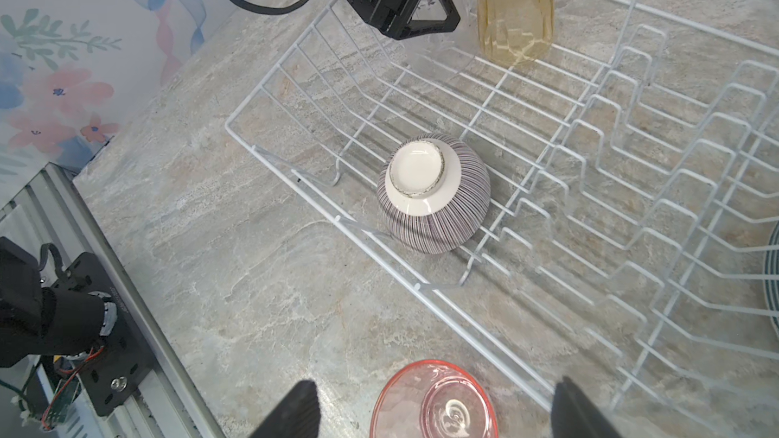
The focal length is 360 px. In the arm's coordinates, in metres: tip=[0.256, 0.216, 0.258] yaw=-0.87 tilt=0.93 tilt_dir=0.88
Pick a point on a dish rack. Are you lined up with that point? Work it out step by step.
Dish rack: at (698, 103)
Where the gripper would land if lowered straight down: (497, 385)
Error right in the image: about 0.214 m
Error up in the image: about 0.232 m
Image right, in the arm's axes = (cos(yaw), sin(yaw)) = (cos(-0.87), sin(-0.87)) = (0.645, -0.764)
Image up, in the arm's axes = (-sin(yaw), cos(yaw)) = (0.764, 0.645)
Move = error right * image right + error up * image up = 0.214 * (0.645, -0.764) + 0.232 * (0.764, 0.645) = (0.315, -0.014) m
New position = tip + move = (0.256, 0.216) + (0.315, -0.014) = (0.571, 0.202) m
Distance to move = sqrt(0.315^2 + (-0.014)^2) = 0.315 m
Lined up (within 0.02 m)? 0.315 >= 0.02, so no
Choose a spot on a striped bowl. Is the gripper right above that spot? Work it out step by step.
Striped bowl: at (435, 182)
Where the gripper would land if lowered straight down: (497, 385)
Error right in the image: about -0.034 m
Error up in the image: about 0.141 m
Image right, in the arm's axes = (cos(yaw), sin(yaw)) = (cos(-0.87), sin(-0.87)) = (0.645, -0.764)
Image up, in the arm's axes = (-sin(yaw), cos(yaw)) = (0.764, 0.645)
Move = error right * image right + error up * image up = -0.034 * (0.645, -0.764) + 0.141 * (0.764, 0.645) = (0.086, 0.117) m
New position = tip + move = (0.256, 0.216) + (0.086, 0.117) = (0.342, 0.333) m
Distance to move = sqrt(0.086^2 + 0.117^2) = 0.145 m
Lined up (within 0.02 m)? 0.145 >= 0.02, so no
